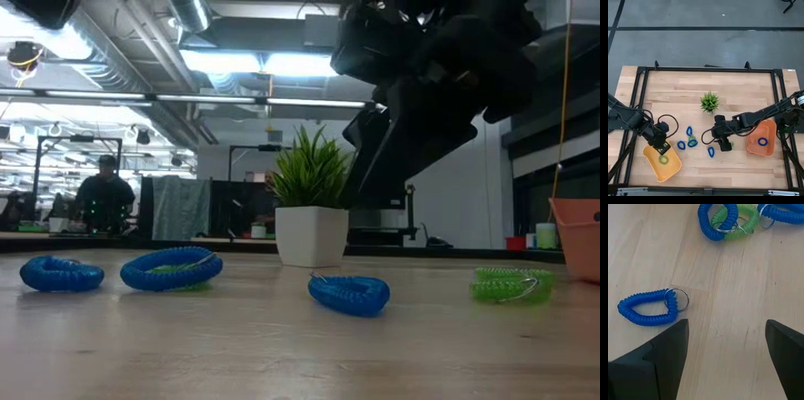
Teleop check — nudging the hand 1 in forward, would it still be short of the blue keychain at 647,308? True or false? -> True
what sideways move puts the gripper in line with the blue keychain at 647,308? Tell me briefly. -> 2.8 in to the left, more or less.
